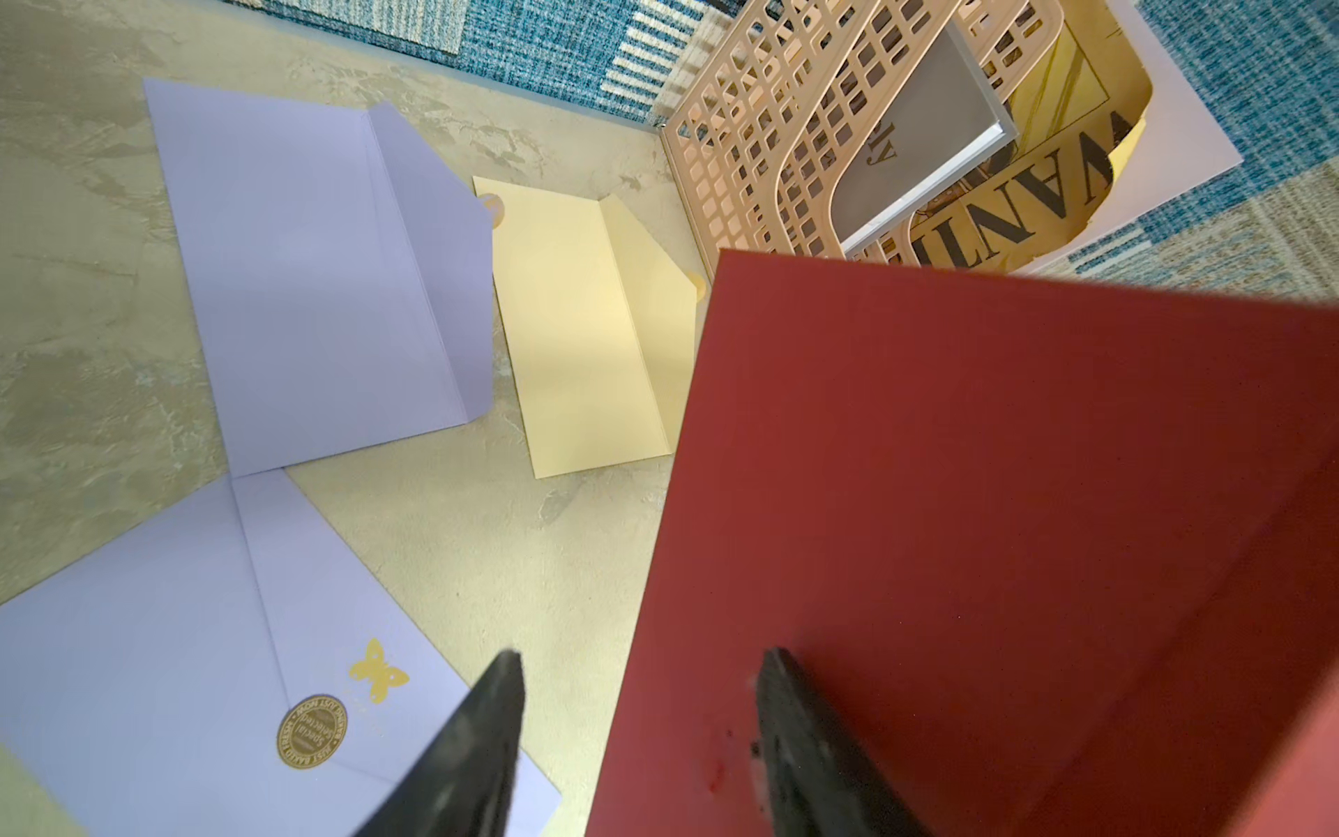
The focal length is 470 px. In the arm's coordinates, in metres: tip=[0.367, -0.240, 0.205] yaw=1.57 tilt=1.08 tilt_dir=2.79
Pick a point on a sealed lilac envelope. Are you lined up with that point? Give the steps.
Sealed lilac envelope: pixel (144, 688)
Going straight down, the gripper lands at: (451, 681)
Offset right in the picture: about -0.112 m
Offset up in the picture: about -0.002 m
Picture right, in the arm's axes = (cos(yaw), sin(yaw)) = (cos(1.57), sin(1.57)) = (0.001, 1.000)
Picture up, in the arm's axes = (-sin(yaw), cos(yaw)) = (-1.000, 0.001)
Move = offset right * picture right + offset up * picture up = -0.112 * (0.001, 1.000) + (-0.002) * (-1.000, 0.001) = (0.002, -0.112) m
Target = tip + move = (0.367, -0.240) + (0.002, -0.112) = (0.369, -0.352) m
Length of the move = sqrt(0.002^2 + (-0.112)^2) = 0.112 m
Lined up (within 0.02 m)? 0.112 >= 0.02, so no
